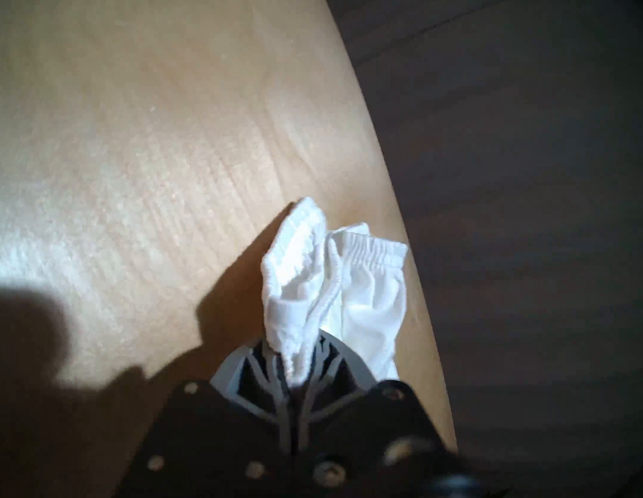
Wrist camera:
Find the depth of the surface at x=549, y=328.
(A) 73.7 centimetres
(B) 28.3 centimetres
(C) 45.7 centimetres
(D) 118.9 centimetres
(A) 73.7 centimetres
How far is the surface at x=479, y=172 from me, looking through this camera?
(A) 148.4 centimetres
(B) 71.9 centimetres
(B) 71.9 centimetres
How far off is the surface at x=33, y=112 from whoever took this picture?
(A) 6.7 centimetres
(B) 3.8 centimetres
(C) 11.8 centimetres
(A) 6.7 centimetres
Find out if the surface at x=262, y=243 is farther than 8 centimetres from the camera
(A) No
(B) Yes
(B) Yes
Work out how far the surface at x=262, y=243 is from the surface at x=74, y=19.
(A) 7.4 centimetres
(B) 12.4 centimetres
(B) 12.4 centimetres
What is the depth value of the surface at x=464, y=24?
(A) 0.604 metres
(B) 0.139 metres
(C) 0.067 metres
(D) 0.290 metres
(A) 0.604 metres
